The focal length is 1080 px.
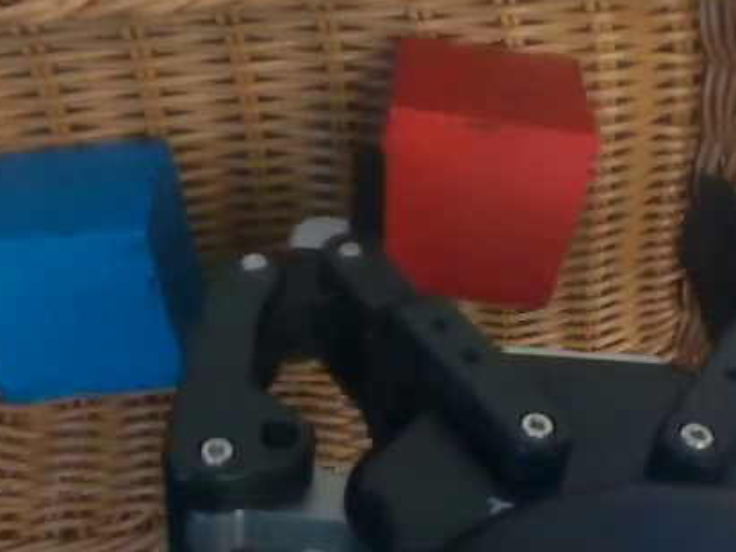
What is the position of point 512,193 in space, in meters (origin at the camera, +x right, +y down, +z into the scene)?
(0.033, -0.019, 0.245)

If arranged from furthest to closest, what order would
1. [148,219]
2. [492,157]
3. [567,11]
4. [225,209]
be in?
[225,209], [567,11], [148,219], [492,157]

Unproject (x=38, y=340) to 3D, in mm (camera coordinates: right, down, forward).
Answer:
(-83, 16, 274)

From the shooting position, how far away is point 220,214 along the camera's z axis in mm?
317

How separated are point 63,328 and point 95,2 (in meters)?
0.083

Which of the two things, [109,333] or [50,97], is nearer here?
[109,333]

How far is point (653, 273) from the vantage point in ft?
1.100

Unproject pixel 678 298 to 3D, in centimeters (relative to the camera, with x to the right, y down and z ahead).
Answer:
(9.8, 0.7, 34.0)

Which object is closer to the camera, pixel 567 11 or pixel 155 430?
pixel 567 11

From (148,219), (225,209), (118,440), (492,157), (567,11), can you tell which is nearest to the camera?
(492,157)

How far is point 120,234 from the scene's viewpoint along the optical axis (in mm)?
258

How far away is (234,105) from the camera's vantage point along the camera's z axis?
29.9 cm

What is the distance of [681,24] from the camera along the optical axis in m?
0.290

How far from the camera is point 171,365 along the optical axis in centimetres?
28.1

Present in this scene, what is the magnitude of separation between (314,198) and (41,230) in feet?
0.274

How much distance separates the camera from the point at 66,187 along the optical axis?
27.7 centimetres

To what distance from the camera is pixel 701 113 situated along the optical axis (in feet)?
0.996

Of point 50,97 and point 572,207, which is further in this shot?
point 50,97

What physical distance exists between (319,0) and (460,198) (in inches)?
2.08

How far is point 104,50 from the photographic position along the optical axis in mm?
290

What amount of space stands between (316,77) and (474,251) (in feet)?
0.237

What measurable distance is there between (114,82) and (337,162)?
0.063 metres

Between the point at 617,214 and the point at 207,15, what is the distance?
0.429 ft
